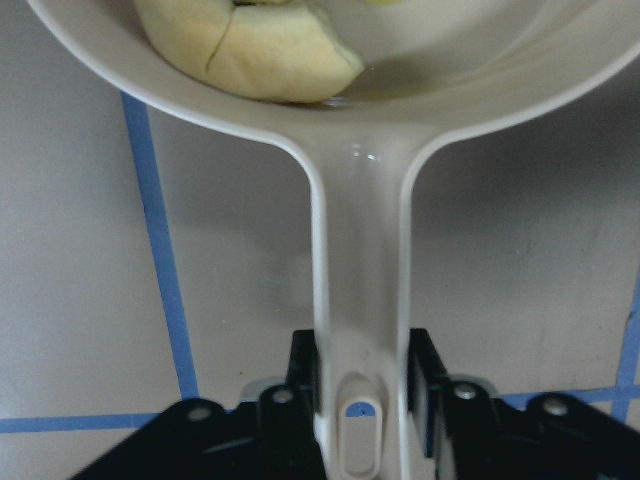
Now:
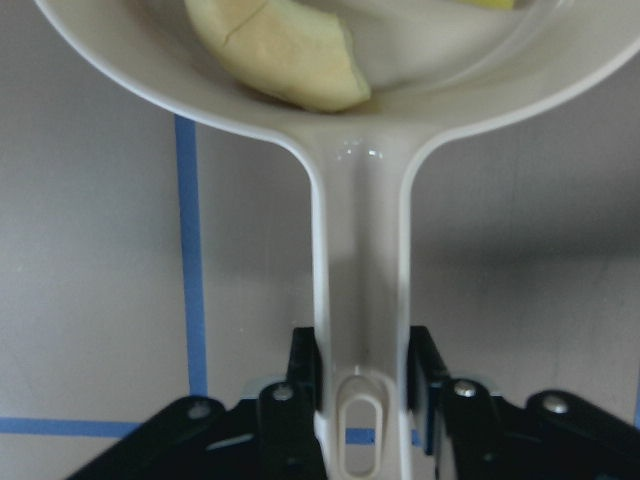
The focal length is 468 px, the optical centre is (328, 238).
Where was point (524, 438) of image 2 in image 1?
on the gripper
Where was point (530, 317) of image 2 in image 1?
[518, 287]
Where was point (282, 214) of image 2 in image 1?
[254, 201]
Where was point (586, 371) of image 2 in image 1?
[573, 333]
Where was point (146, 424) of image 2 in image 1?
on the gripper
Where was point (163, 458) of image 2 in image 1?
on the gripper
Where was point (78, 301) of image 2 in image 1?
[48, 305]
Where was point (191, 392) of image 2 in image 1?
[181, 386]
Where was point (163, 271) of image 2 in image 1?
[133, 269]
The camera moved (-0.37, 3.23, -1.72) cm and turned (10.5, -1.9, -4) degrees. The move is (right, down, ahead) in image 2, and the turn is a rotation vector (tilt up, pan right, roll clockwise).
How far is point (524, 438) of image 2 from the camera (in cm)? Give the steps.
Same point in image 1: it moves with the camera, so can't triangulate
Estimated depth ≈ 8.4 cm
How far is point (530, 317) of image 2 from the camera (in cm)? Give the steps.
Same point in image 1: (518, 287)
Lens distortion: small
Corrected for the turn = (518, 287) rotated by (-10.5, 1.9, 4) degrees = (537, 392)
Shift in y = 392 − 317 = 75 px
Pixels from centre = 392 − 238 = 154 px
Depth = (focal length × move down − pixels from centre × move ahead) ÷ shift = (468 × 3.23 − 154 × (-1.72)) ÷ 75 = (1511.64 − (-264.88)) ÷ 75 = 1776.52 ÷ 75 = 23.7 cm
